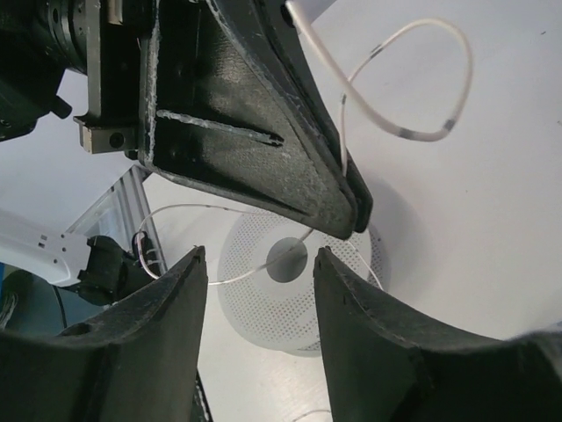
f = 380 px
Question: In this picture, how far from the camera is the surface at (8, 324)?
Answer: 819 millimetres.

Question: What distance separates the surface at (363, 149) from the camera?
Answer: 519 millimetres.

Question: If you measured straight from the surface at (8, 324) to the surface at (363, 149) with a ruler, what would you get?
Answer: 856 millimetres.

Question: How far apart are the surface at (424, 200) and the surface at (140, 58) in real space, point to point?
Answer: 384 millimetres.

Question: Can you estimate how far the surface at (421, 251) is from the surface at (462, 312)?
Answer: 76 millimetres.

